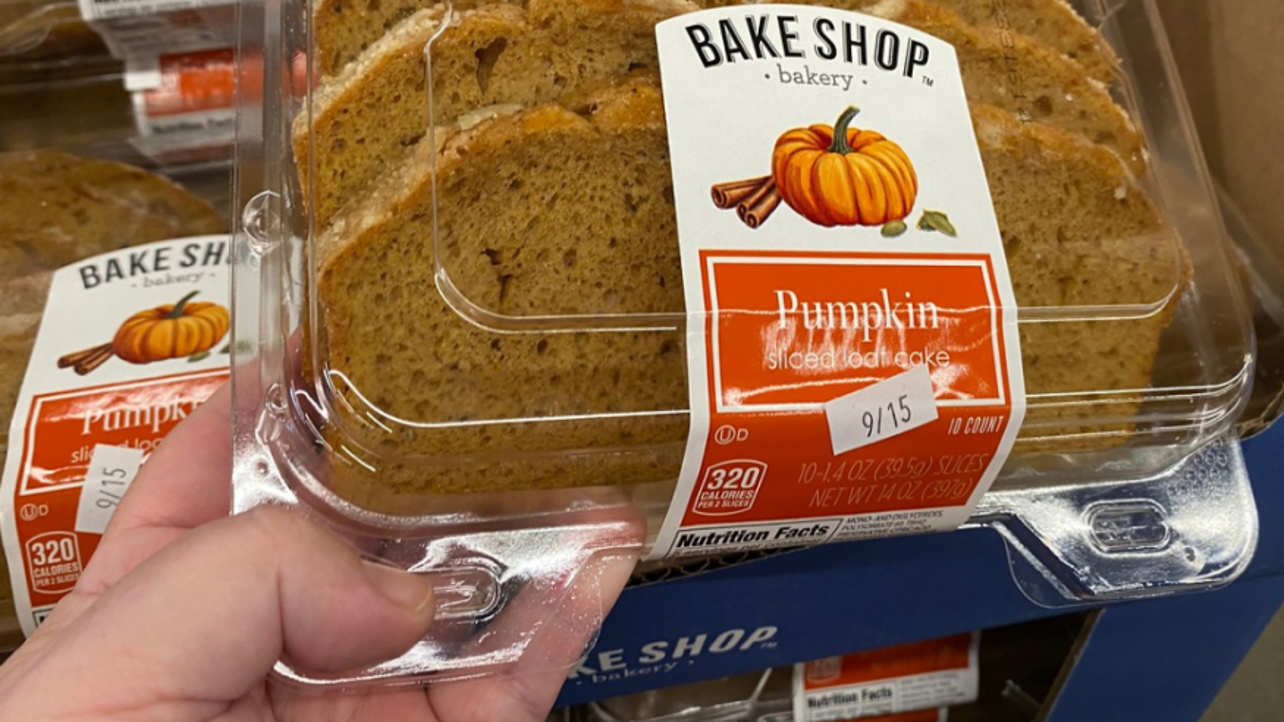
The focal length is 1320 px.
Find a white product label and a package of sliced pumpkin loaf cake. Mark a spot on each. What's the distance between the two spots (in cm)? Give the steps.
White product label: at (834, 281), depth ≈ 23.1 cm
Package of sliced pumpkin loaf cake: at (708, 176), depth ≈ 23.3 cm
Offset in the image plane ≈ 2.9 cm
Depth offset = 23.3 - 23.1 = 0.2 cm
Total distance = √(offset in the image plane² + depth offset²) = √(2.9² + 0.2²) = 2.9 cm
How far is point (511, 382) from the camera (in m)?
0.237
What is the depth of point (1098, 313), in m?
0.261
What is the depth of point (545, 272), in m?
0.243
